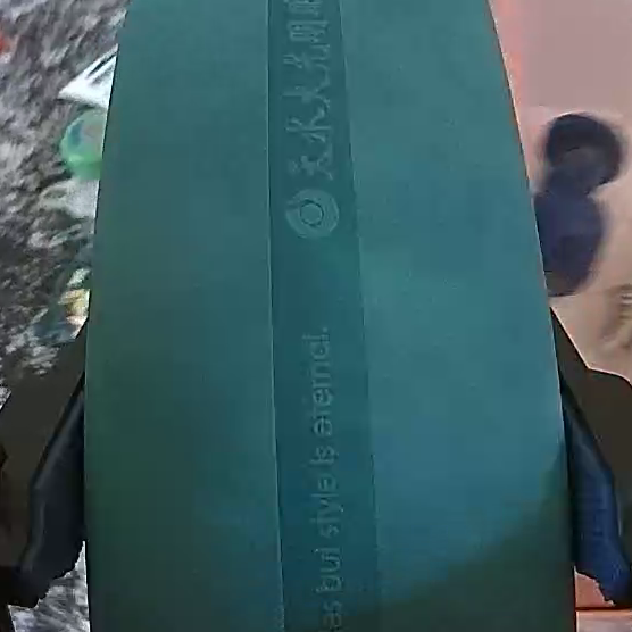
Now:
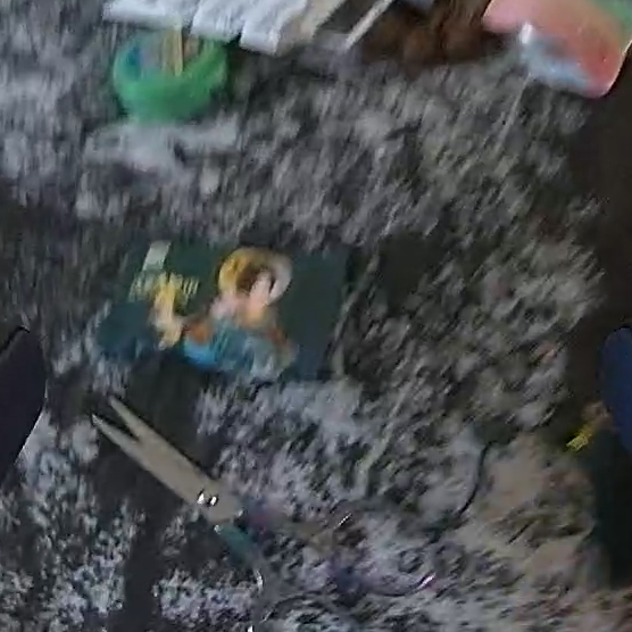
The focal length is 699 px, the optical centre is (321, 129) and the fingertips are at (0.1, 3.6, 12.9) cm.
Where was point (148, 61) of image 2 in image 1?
[87, 135]
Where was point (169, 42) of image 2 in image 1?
[104, 120]
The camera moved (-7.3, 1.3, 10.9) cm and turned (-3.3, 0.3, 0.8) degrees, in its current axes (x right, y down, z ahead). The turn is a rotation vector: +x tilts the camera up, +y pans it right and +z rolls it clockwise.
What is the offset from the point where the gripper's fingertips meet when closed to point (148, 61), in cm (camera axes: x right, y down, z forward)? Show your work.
Same point in image 1: (87, 135)
Lens distortion: too large to triangulate
Depth ≈ 33.1 cm
Right of the camera ≈ -8.4 cm
Down from the camera ≈ -3.3 cm
From the fingertips = (right, down, depth) - fingertips = (-8.4, -3.3, 33.1) - (0.1, 3.6, 12.9) = (-8.5, -6.9, 20.2) cm
Would the fingertips close on that exact spot? no
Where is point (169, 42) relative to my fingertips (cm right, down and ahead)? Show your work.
Same point in image 1: (104, 120)
Lens distortion: too large to triangulate
Depth ≈ 33.9 cm
Right of the camera ≈ -7.5 cm
Down from the camera ≈ -4.3 cm
From the fingertips = (right, down, depth) - fingertips = (-7.5, -4.3, 33.9) - (0.1, 3.6, 12.9) = (-7.6, -7.9, 21.0) cm
Would the fingertips close on that exact spot? no
